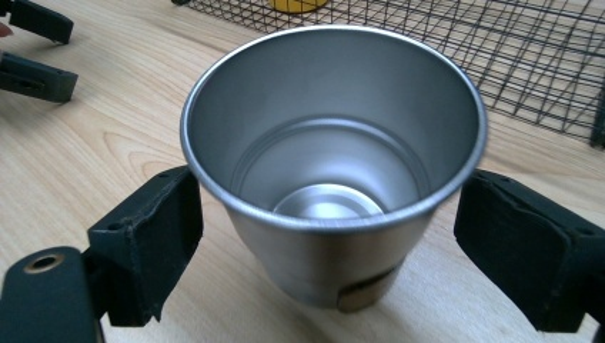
[request] Give me the direct distance from the spot at pixel (360, 75) to the bare steel cup located at (336, 179).
[reply] 54 mm
[request] does the bare steel cup located at (336, 179) sit further than 70 mm away from the lens
True or false?
[reply] true
[request] Is the spot at pixel (411, 159) less than 50 mm from the camera? True or false?
[reply] false
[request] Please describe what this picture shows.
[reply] An empty metal cup stands on a light wood-grain surface between two black gripper jaws, with a dark wire mesh object and part of a yellow item behind it.
[request] Would the spot at pixel (313, 322) be more than 50 mm from the camera in this shot? True or false?
[reply] true
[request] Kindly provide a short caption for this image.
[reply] Steel cup between black gripper jaws
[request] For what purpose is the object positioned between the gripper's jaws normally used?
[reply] Holding beverages for drinking
